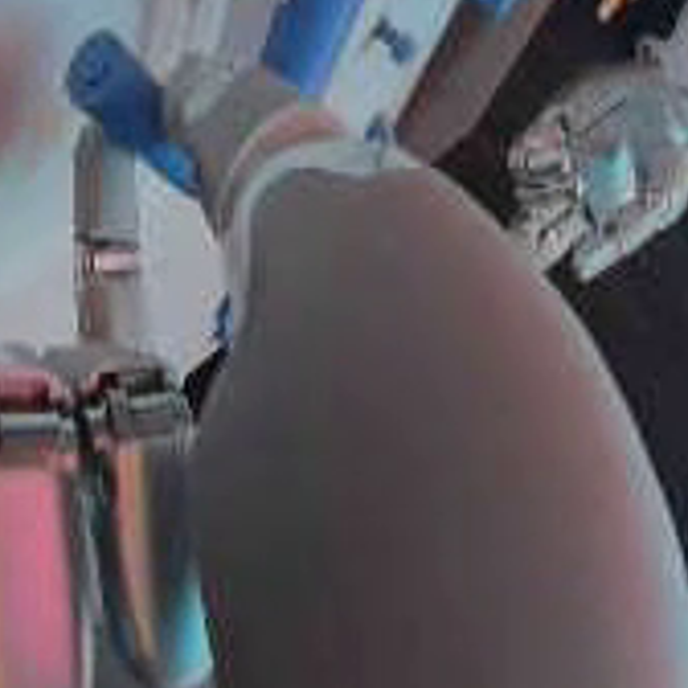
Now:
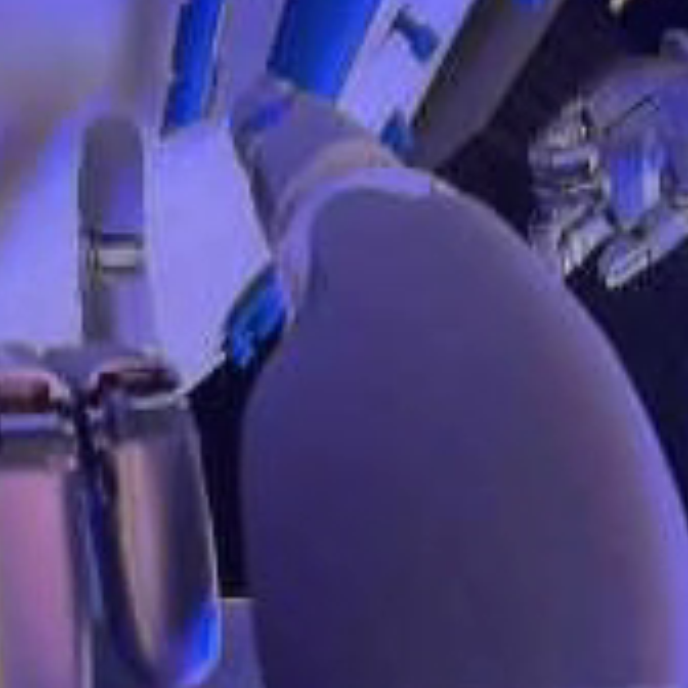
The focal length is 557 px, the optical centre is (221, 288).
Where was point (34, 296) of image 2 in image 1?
[44, 275]
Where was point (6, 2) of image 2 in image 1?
[34, 9]
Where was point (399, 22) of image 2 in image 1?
[379, 30]
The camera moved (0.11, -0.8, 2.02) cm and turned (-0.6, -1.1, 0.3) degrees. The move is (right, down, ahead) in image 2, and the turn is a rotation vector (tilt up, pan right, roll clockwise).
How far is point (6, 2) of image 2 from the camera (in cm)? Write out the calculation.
Match in image 1: (34, 9)
Lens distortion: too large to triangulate
Estimated depth: about 10.3 cm
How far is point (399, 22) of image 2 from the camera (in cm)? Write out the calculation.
Match in image 1: (379, 30)
Lens distortion: too large to triangulate
Estimated depth: about 22.9 cm
